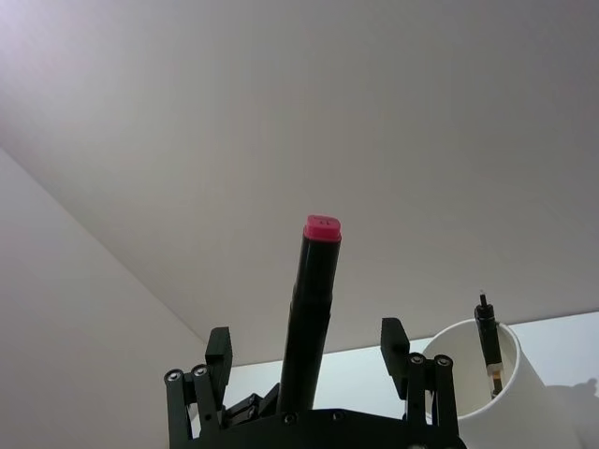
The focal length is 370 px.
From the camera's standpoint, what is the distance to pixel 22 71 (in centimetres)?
55.4

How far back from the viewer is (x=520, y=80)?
0.876 feet

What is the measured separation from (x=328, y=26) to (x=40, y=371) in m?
0.710

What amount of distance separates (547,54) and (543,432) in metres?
0.253

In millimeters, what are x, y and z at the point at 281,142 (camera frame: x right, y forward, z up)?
(-17, 416, 93)

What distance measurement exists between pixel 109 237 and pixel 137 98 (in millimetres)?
442

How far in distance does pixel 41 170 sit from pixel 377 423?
86.3 cm

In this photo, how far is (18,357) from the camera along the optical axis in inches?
24.35

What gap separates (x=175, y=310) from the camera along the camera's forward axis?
2.947 ft

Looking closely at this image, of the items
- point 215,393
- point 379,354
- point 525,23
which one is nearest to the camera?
point 215,393

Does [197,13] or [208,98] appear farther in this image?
[208,98]

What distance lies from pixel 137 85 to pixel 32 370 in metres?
0.521

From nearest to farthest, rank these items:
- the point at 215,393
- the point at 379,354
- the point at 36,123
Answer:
the point at 215,393, the point at 379,354, the point at 36,123

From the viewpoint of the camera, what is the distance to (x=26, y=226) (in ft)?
2.240

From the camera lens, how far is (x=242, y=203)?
518 mm

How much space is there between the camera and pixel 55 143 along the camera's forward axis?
64.8cm

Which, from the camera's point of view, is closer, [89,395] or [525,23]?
[525,23]

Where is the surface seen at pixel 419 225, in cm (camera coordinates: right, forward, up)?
(13.3, 39.6, -0.1)

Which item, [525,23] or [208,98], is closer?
[525,23]

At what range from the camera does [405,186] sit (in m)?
0.374

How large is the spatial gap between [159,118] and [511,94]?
0.401 metres

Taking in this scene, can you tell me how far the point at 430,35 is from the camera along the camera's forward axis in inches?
10.88

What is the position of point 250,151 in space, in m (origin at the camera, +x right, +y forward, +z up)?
(-0.056, 0.447, 0.089)
